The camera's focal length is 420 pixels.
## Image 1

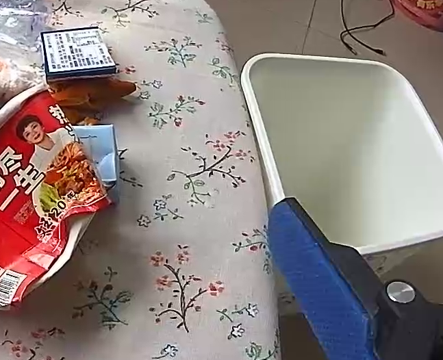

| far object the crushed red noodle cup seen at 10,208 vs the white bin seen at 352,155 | The white bin. |
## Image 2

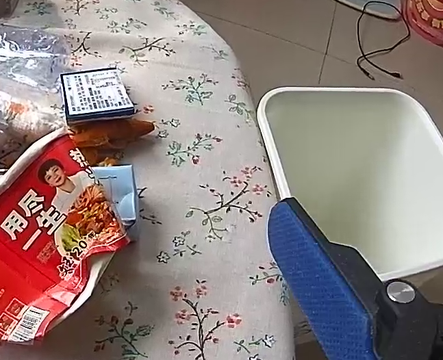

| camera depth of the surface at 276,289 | 313 mm. |
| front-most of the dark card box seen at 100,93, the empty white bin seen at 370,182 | The dark card box. |
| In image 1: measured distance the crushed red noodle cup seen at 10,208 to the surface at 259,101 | 301 mm. |
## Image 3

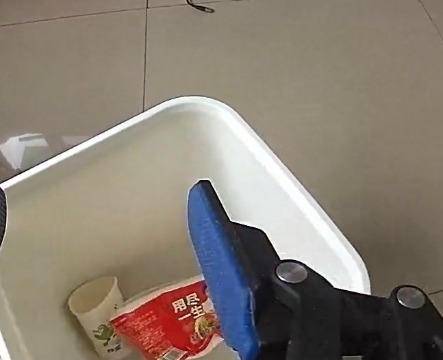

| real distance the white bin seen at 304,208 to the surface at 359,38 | 568 mm. |
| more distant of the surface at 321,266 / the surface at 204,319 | The surface at 204,319. |
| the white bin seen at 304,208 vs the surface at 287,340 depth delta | 213 mm. |
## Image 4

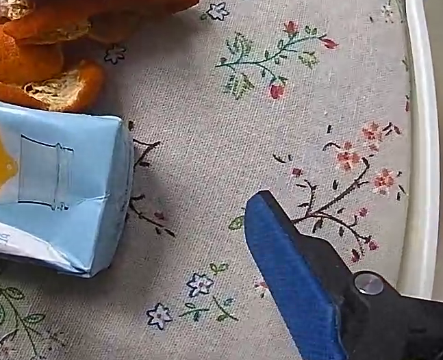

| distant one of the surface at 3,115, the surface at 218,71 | The surface at 218,71. |
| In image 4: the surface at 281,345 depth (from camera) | 156 mm. |
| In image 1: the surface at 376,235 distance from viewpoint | 522 mm. |
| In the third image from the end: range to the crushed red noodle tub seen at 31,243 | 242 mm. |
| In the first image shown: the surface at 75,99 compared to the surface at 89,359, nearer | The surface at 89,359. |
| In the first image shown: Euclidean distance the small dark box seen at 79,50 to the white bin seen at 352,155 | 388 mm. |
